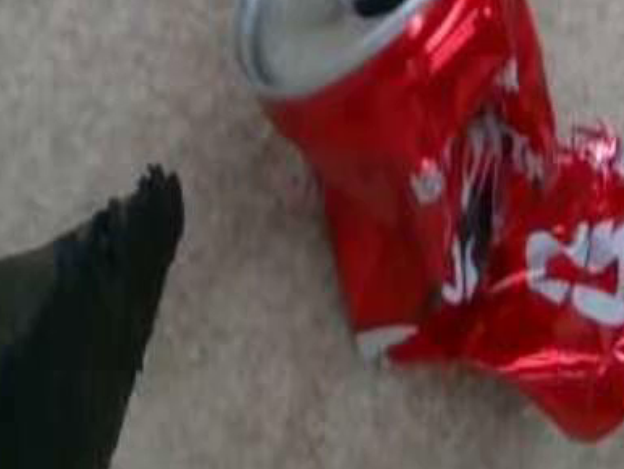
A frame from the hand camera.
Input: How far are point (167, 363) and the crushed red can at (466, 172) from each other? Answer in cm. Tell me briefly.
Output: It comes to 6.8 cm.
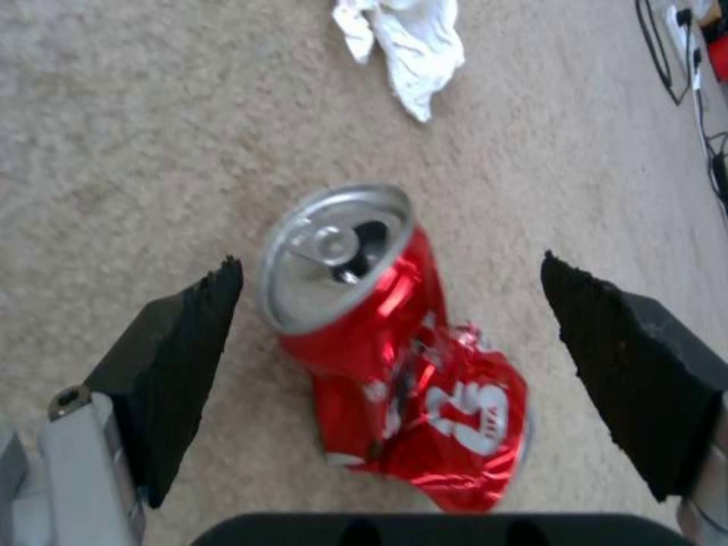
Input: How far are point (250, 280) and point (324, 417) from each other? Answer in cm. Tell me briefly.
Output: It comes to 4.9 cm.
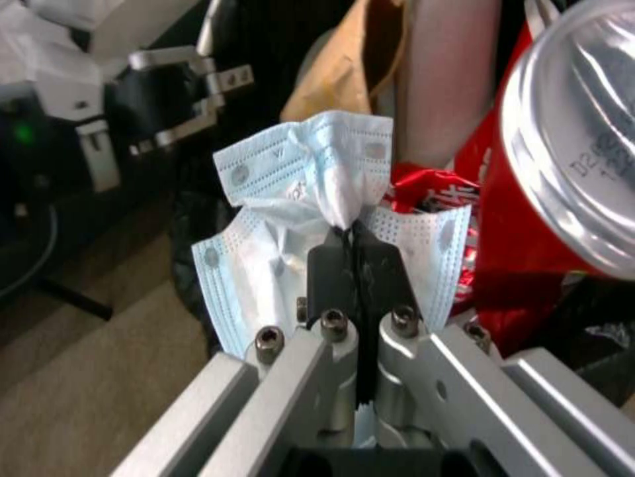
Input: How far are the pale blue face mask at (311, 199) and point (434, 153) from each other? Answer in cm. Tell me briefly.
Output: It comes to 14.3 cm.
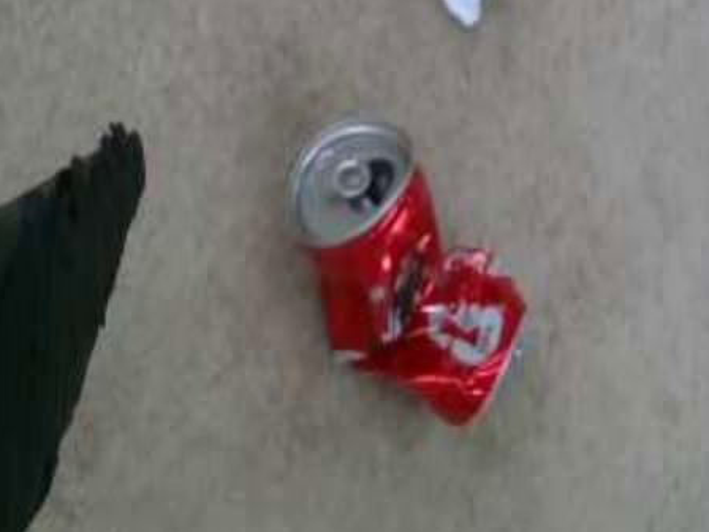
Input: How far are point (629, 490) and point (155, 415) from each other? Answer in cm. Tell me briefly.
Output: It comes to 29.4 cm.
